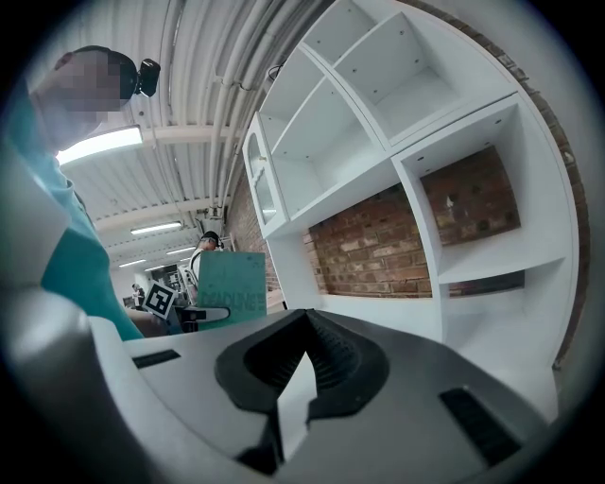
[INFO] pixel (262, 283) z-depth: 35.5cm
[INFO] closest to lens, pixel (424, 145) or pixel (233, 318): pixel (424, 145)
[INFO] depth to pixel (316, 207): 46.7cm
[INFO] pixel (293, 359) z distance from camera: 8.6cm
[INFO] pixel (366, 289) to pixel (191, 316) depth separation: 45.2cm
